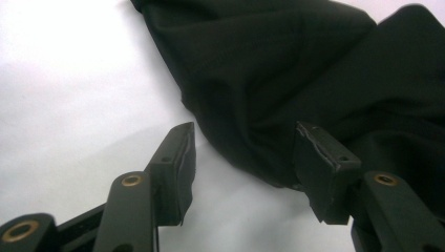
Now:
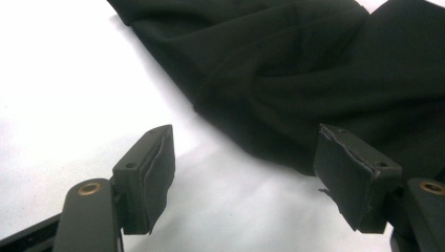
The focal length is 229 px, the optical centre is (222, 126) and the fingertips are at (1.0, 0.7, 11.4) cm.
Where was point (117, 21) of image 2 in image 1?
[123, 7]
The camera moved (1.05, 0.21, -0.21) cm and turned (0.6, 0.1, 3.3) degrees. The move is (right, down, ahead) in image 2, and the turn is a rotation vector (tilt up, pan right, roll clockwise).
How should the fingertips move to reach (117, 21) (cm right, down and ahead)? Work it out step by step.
In image 1: (123, 7)
Lens distortion: small
With the camera's turn undone = (123, 7) rotated by (-0.6, -0.1, -3.3) degrees = (116, 16)
Shift in y = 16 − 21 = -5 px, too small to triangulate
Depth by eye ≈ 16.4 cm
Right of the camera ≈ -7.7 cm
Down from the camera ≈ -7.6 cm
From the fingertips = (right, down, depth) − fingertips = (-7.7, -7.6, 16.4) − (1.0, 0.7, 11.4) = (-8.7, -8.3, 5.0) cm
Between the fingers? no
